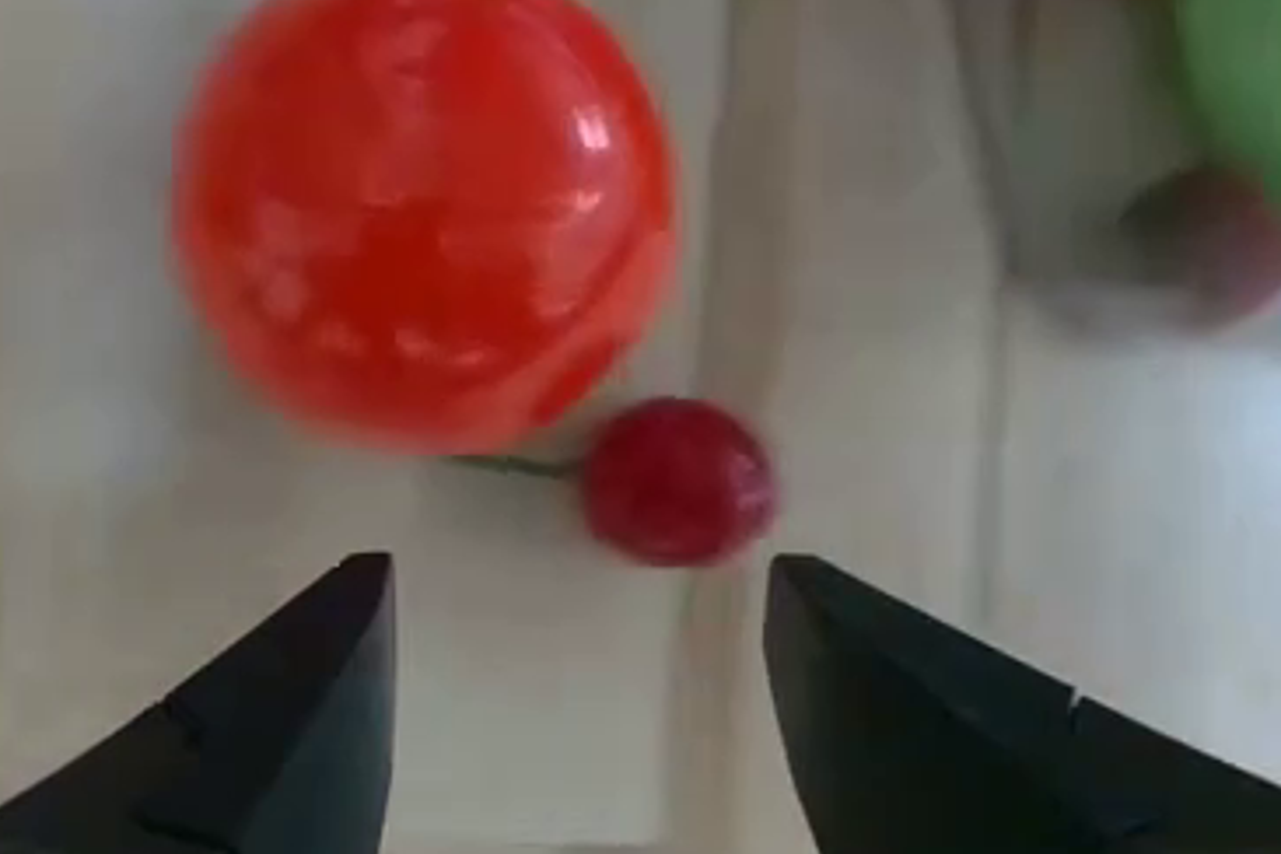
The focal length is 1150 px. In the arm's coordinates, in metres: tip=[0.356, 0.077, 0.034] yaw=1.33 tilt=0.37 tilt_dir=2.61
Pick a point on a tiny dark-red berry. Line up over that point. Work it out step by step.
Tiny dark-red berry: at (677, 477)
Going straight down, the gripper lands at: (547, 547)
Error right in the picture: about 0.013 m
Error up in the picture: about 0.010 m
Picture right, in the arm's axes = (cos(yaw), sin(yaw)) = (cos(1.33), sin(1.33)) = (0.238, 0.971)
Picture up, in the arm's axes = (-sin(yaw), cos(yaw)) = (-0.971, 0.238)
Move = error right * picture right + error up * picture up = 0.013 * (0.238, 0.971) + 0.010 * (-0.971, 0.238) = (-0.007, 0.015) m
New position = tip + move = (0.356, 0.077) + (-0.007, 0.015) = (0.349, 0.092) m
Distance to move = sqrt((-0.007)^2 + 0.015^2) = 0.017 m
Lined up to begin with (within 0.02 m)? 0.017 < 0.02, so yes
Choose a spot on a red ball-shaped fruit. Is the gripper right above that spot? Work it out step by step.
Red ball-shaped fruit: at (421, 197)
Going straight down, the gripper lands at: (547, 547)
Error right in the picture: about -0.019 m
Error up in the picture: about 0.038 m
Picture right, in the arm's axes = (cos(yaw), sin(yaw)) = (cos(1.33), sin(1.33)) = (0.238, 0.971)
Picture up, in the arm's axes = (-sin(yaw), cos(yaw)) = (-0.971, 0.238)
Move = error right * picture right + error up * picture up = -0.019 * (0.238, 0.971) + 0.038 * (-0.971, 0.238) = (-0.041, -0.009) m
New position = tip + move = (0.356, 0.077) + (-0.041, -0.009) = (0.315, 0.068) m
Distance to move = sqrt((-0.041)^2 + (-0.009)^2) = 0.042 m
Lined up (within 0.02 m)? 0.042 >= 0.02, so no
